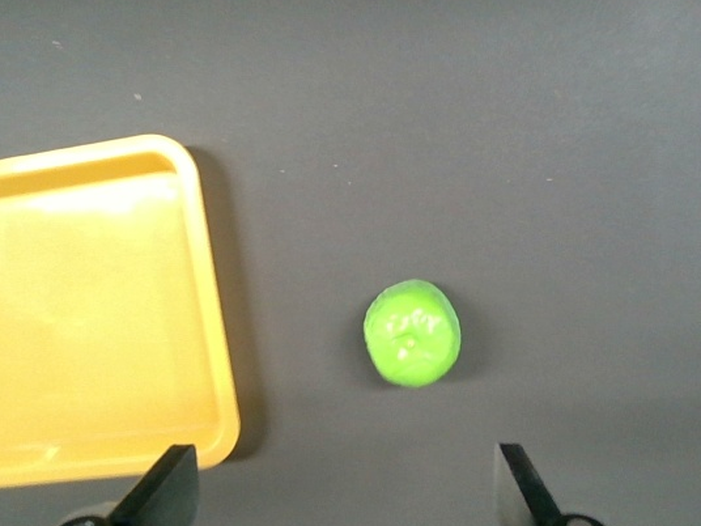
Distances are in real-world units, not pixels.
- est. distance pixel column 126, row 105 to pixel column 185, row 92: 51 millimetres
- pixel column 428, row 148 distance from pixel column 332, row 140: 75 millimetres
- Distance (pixel column 340, row 433, pixel column 535, row 276): 204 millimetres
- viewer distance to pixel column 185, row 92: 415 millimetres
- pixel column 126, row 105 camera distance: 422 millimetres
- pixel column 332, row 140 distance to camera: 403 millimetres
- pixel column 428, row 148 distance to camera: 394 millimetres
